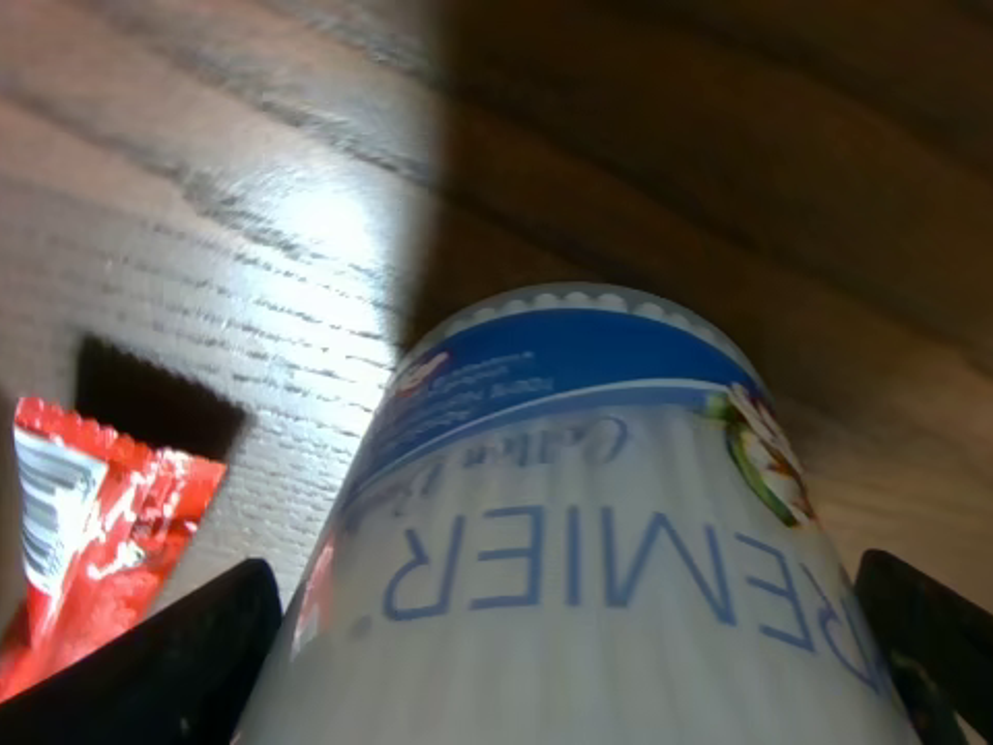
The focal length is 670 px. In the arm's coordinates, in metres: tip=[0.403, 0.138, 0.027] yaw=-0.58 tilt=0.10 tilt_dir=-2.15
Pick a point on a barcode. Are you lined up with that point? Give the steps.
Barcode: pixel (61, 474)
Spot straight below the gripper: (554, 452)
Error right in the picture: about -0.085 m
Error up in the picture: about 0.004 m
Picture right, in the arm's axes = (cos(yaw), sin(yaw)) = (cos(-0.58), sin(-0.58)) = (0.836, -0.548)
Picture up, in the arm's axes = (-sin(yaw), cos(yaw)) = (0.548, 0.836)
Move = error right * picture right + error up * picture up = -0.085 * (0.836, -0.548) + 0.004 * (0.548, 0.836) = (-0.069, 0.050) m
Target = tip + move = (0.403, 0.138) + (-0.069, 0.050) = (0.334, 0.188) m
Distance to move = sqrt((-0.069)^2 + 0.050^2) = 0.085 m
Lined up (within 0.02 m)? 0.085 >= 0.02, so no
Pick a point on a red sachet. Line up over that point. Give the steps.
Red sachet: pixel (116, 495)
Spot straight below the gripper: (554, 452)
Error right in the picture: about -0.078 m
Error up in the picture: about -0.001 m
Picture right, in the arm's axes = (cos(yaw), sin(yaw)) = (cos(-0.58), sin(-0.58)) = (0.836, -0.548)
Picture up, in the arm's axes = (-sin(yaw), cos(yaw)) = (0.548, 0.836)
Move = error right * picture right + error up * picture up = -0.078 * (0.836, -0.548) + (-0.001) * (0.548, 0.836) = (-0.066, 0.042) m
Target = tip + move = (0.403, 0.138) + (-0.066, 0.042) = (0.337, 0.180) m
Distance to move = sqrt((-0.066)^2 + 0.042^2) = 0.078 m
Lined up before the move (within 0.02 m)? 0.078 >= 0.02, so no
